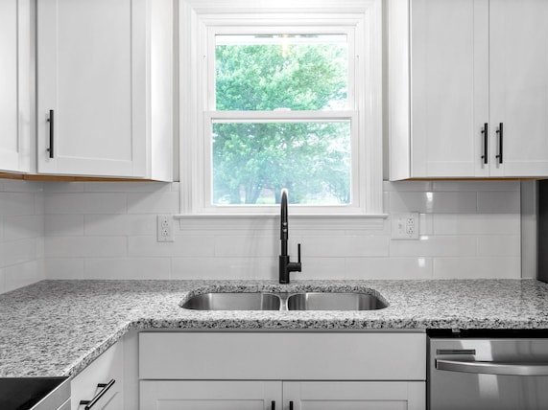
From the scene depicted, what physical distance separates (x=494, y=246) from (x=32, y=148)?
2020 mm

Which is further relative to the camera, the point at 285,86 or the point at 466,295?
the point at 285,86

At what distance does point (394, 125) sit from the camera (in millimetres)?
2006

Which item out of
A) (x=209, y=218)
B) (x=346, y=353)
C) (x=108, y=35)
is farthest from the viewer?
(x=209, y=218)

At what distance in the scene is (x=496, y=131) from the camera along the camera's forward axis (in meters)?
1.73

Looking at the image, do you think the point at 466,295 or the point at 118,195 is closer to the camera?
the point at 466,295

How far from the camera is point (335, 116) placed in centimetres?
213

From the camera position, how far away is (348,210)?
2.13 metres

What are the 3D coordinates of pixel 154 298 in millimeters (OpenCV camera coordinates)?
(-471, 371, 1718)

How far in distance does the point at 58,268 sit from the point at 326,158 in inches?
56.1

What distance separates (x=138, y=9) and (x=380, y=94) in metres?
1.14

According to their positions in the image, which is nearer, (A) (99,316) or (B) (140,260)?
(A) (99,316)

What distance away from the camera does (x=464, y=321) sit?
1.38 m

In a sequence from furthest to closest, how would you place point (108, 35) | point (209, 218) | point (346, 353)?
1. point (209, 218)
2. point (108, 35)
3. point (346, 353)

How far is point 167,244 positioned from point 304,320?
3.15 ft

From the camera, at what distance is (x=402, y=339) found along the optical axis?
4.66 ft

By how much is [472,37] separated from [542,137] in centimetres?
49

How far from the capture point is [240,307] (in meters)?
1.97

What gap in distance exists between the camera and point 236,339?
1434mm

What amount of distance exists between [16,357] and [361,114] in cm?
170

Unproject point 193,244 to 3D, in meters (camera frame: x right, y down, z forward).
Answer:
(-0.39, 0.19, 2.11)

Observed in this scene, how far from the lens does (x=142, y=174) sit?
5.82 feet

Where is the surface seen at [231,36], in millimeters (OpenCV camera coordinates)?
(-212, -846, 2169)
